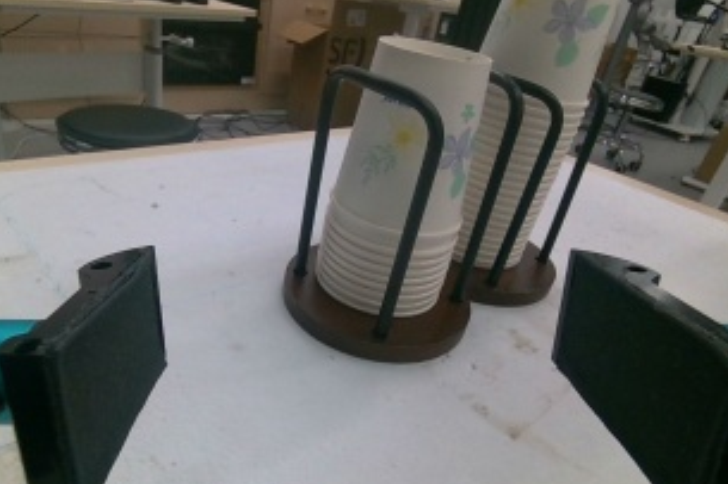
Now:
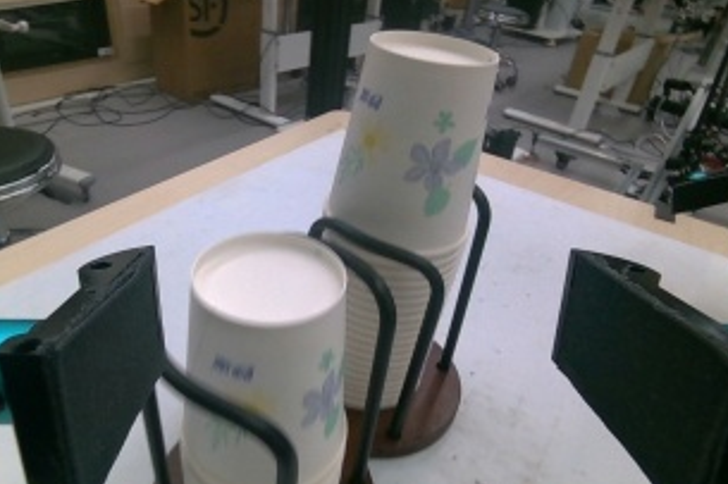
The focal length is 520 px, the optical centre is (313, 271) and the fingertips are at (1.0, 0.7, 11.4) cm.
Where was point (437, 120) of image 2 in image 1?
out of view
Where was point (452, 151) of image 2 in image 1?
[587, 9]
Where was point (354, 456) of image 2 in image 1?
[456, 276]
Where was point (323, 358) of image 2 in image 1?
[465, 110]
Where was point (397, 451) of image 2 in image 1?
[492, 298]
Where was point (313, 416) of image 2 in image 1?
[447, 163]
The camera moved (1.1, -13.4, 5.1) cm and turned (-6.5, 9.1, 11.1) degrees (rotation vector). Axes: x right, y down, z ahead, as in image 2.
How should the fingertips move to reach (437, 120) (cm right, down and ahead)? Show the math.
Same point in image 1: out of view, so can't triangulate
Estimated depth ≈ 20.0 cm
Right of the camera = (x - centre x) × depth / focal length = (437 - 313) × 20.0 / 520 = 4.8 cm
Down from the camera = (y - centre y) × depth / focal length = (120 - 271) × 20.0 / 520 = -5.8 cm
Offset = (right, down, depth) - fingertips = (4.8, -5.8, 20.0) - (1.0, 0.7, 11.4) = (3.8, -6.5, 8.6) cm
Between the fingers? no
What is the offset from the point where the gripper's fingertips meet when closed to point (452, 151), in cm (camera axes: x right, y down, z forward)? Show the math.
Same point in image 1: (587, 9)
Lens distortion: small
Corrected for the turn = (587, 9) rotated by (6.5, -9.1, -11.1) degrees = (444, -92)
Parallax in y = -92 - 151 = -243 px
Pixels from centre = -92 - 271 = -363 px
Depth = (focal length × move down - pixels from centre × move ahead) / parallax = (520 × (-13.4) - (-363) × 5.1) / (-243) = (-6968 - (-1851.3)) / (-243) = -5116.7 / (-243) = 21.1 cm
Right of the camera = (x - centre x) × depth / focal length = (452 - 313) × 21.1 / 520 = 5.6 cm
Down from the camera = (y - centre y) × depth / focal length = (151 - 271) × 21.1 / 520 = -4.9 cm
Offset = (right, down, depth) - fingertips = (5.6, -4.9, 21.1) - (1.0, 0.7, 11.4) = (4.6, -5.6, 9.7) cm
Between the fingers? no
